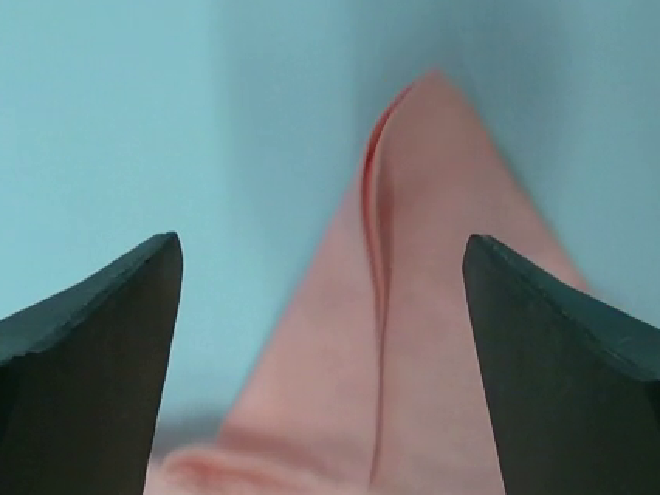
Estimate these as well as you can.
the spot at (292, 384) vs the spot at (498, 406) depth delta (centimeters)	14.0
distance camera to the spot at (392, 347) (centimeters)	24.7
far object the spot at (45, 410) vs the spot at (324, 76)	spot at (324, 76)
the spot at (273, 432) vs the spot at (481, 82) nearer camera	spot at (481, 82)
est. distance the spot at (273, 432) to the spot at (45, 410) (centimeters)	19.2
